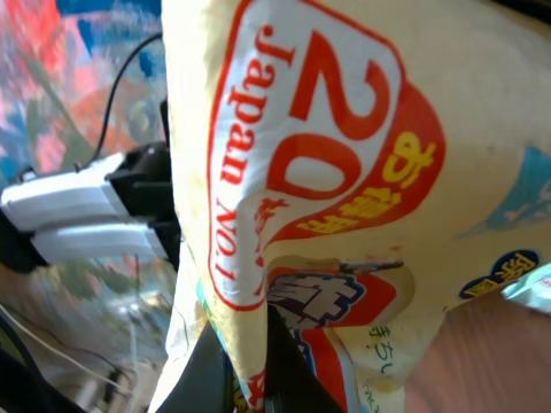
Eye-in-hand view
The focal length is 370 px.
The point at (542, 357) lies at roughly 12.8 inches from the camera.
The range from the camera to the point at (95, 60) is 35.9 inches.
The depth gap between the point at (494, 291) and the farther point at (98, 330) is 47.8 inches.
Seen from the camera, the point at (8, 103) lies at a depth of 39.2 inches.
